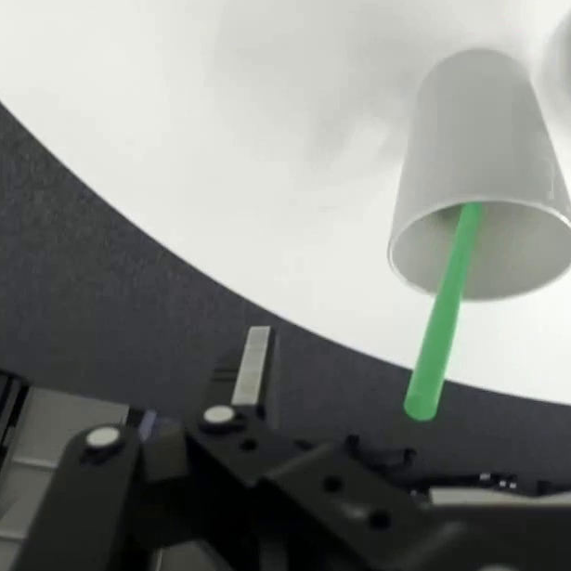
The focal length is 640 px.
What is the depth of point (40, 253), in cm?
197.3
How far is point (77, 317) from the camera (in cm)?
232.5
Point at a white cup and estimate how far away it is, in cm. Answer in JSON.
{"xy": [479, 160], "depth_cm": 27.7}
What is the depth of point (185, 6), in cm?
32.3
